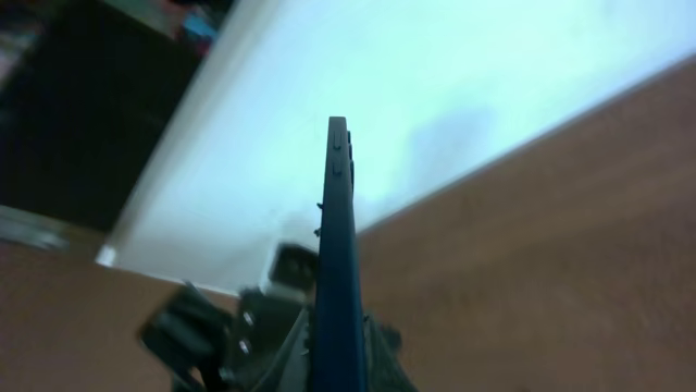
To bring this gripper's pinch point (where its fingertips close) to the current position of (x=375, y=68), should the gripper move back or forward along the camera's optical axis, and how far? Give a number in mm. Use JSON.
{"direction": "forward", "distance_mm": 312}

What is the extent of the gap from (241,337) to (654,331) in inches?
14.13

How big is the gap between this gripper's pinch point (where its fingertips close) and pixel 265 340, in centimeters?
19.4

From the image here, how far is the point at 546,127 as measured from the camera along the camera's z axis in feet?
1.54

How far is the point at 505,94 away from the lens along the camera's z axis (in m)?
0.43

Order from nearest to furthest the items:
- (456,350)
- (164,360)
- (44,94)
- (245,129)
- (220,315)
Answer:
1. (164,360)
2. (220,315)
3. (456,350)
4. (245,129)
5. (44,94)

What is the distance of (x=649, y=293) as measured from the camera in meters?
0.33

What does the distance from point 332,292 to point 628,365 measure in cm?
37.7

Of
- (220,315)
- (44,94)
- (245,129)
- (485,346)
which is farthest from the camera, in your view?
(44,94)

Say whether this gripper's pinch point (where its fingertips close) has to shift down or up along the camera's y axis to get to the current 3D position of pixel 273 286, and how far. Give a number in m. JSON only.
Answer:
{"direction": "down", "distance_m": 0.056}

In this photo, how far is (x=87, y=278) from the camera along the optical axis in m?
1.02

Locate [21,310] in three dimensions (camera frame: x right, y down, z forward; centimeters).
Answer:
(-83.8, 30.1, 90.6)

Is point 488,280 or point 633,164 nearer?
point 633,164

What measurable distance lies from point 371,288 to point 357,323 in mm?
580

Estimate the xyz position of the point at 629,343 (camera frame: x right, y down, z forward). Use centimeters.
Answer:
(26.4, 13.8, 32.4)

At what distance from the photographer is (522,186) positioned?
18.61 inches

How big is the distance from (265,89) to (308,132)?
86mm

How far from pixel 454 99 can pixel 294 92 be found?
0.656 ft

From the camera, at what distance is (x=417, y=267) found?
0.57 metres

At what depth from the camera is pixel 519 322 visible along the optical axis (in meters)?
0.41

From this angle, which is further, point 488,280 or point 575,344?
point 488,280

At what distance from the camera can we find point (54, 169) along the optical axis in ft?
3.93

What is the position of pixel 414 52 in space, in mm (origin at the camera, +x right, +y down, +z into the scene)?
(77, -157, 389)

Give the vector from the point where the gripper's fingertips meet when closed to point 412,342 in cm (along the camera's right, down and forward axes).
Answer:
(10.0, 18.2, 42.3)

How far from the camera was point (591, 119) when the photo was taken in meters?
0.43

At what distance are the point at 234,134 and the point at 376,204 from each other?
0.902 feet
